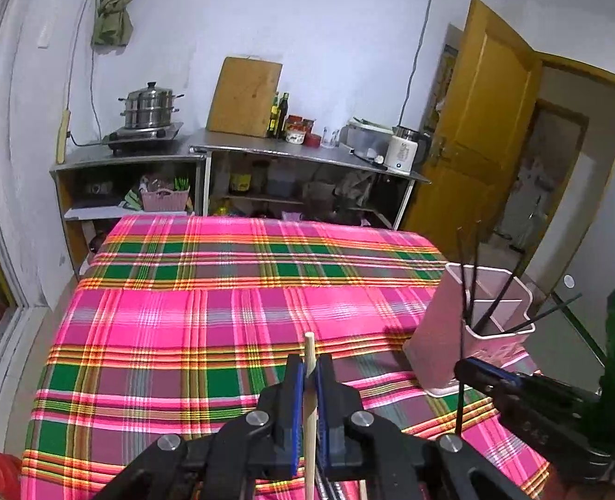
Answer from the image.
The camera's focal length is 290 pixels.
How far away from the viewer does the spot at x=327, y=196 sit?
166.5 cm

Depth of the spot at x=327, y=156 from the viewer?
131.7 cm

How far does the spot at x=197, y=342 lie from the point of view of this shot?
30.8 cm

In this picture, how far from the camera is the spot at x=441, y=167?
149.3 cm

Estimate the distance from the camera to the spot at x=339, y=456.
6.0 cm

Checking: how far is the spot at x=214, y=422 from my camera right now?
23.0 cm

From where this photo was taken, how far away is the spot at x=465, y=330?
26.5 cm

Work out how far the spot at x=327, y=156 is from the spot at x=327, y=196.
37.5 cm

